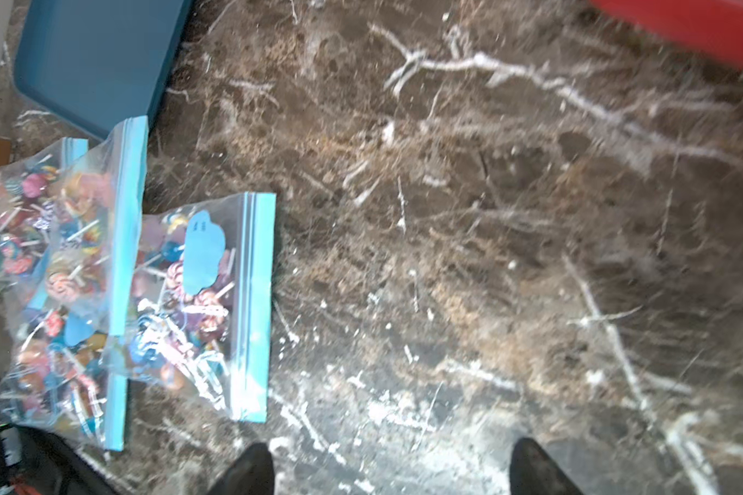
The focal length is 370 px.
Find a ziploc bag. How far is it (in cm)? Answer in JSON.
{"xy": [195, 346], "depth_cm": 28.0}
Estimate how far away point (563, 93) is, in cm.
20.6
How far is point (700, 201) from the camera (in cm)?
17.9
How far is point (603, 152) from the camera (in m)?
0.197
